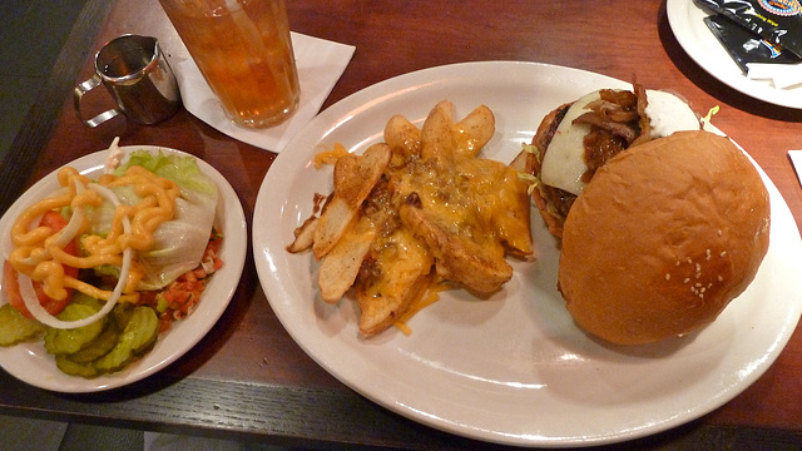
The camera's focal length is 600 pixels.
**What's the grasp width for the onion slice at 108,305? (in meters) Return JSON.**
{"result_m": 0.071}

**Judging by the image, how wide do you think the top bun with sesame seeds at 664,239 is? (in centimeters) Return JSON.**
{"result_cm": 10.9}

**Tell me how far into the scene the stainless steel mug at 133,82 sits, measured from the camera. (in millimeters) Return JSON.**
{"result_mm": 403}

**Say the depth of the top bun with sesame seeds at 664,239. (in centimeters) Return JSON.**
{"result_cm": 27.3}

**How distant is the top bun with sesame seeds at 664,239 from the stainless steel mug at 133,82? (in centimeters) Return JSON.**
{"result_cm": 34.1}

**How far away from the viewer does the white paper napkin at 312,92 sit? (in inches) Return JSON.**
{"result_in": 17.4}

